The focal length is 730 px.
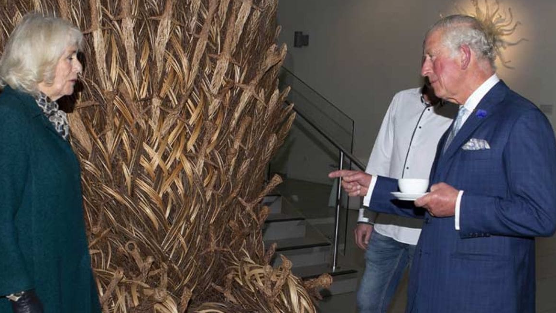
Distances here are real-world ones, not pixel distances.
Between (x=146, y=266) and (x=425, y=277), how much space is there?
3.25 ft

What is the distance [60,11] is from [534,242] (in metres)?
1.65

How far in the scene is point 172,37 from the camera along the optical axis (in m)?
2.45

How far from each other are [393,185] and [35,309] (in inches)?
46.2

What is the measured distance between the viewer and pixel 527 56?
9458mm

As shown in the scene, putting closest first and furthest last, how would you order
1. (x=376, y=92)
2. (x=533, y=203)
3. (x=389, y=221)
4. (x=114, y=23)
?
1. (x=533, y=203)
2. (x=114, y=23)
3. (x=389, y=221)
4. (x=376, y=92)

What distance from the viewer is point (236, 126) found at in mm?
2618

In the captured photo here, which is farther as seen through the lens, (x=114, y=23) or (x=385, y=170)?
(x=385, y=170)

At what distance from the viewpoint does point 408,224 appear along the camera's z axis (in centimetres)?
290

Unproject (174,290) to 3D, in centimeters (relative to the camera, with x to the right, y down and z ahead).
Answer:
(-37, 48, 260)

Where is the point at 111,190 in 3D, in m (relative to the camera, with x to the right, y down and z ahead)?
(-0.56, 0.11, 2.43)

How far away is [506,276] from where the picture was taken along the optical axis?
6.31 feet

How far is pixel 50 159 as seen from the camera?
193 centimetres

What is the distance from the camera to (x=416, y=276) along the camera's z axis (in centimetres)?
207

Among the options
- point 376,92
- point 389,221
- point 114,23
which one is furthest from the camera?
point 376,92

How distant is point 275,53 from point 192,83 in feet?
1.47

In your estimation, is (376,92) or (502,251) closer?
(502,251)

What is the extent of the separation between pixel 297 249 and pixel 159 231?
2.82 meters

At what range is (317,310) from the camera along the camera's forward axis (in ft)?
15.2

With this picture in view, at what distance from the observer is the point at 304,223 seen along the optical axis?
5.64m

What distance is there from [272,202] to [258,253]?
8.72 feet

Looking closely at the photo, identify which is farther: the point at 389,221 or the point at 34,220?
the point at 389,221

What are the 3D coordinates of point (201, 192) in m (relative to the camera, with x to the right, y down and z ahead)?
(-0.26, 0.12, 2.50)
